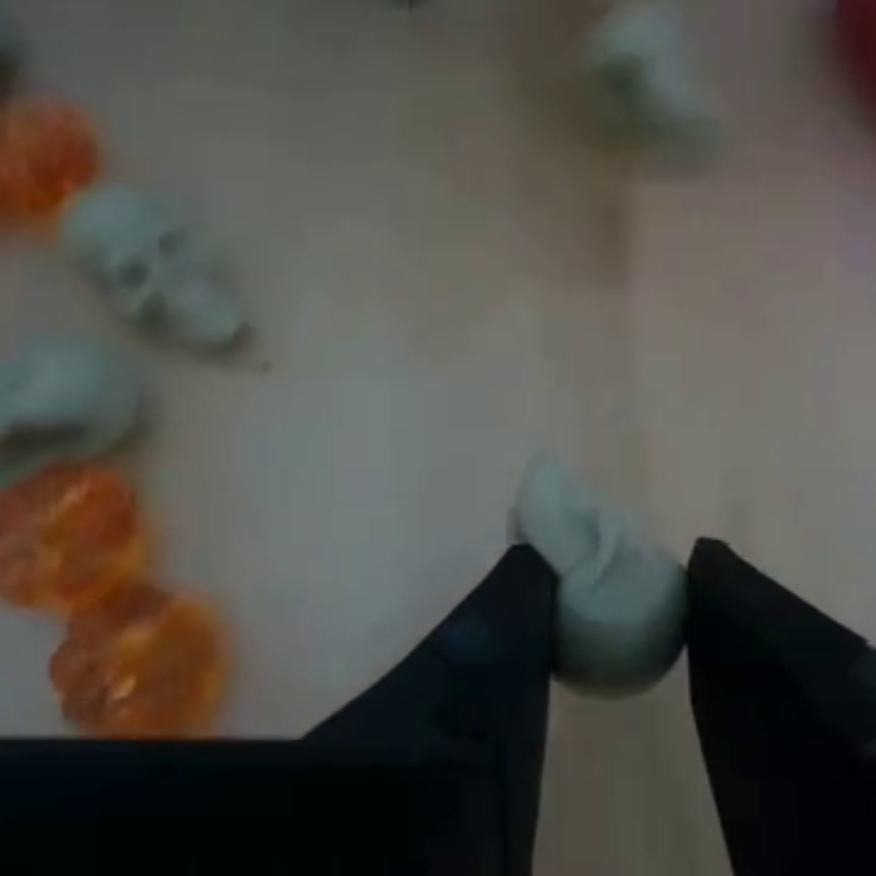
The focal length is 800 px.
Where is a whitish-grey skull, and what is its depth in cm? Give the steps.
Position in the image: (132, 246)
Edge pixels: (80, 194), (229, 344)
Size in pixels = √((229 - 80)² + (344 - 194)²) = 211 px
True size ≈ 3.4 cm
Depth = focal length × true size / size in pixels = 800 × 3.4 / 211 = 12.9 cm
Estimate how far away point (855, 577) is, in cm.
13.5
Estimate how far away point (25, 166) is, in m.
0.142
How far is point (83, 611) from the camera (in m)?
0.120
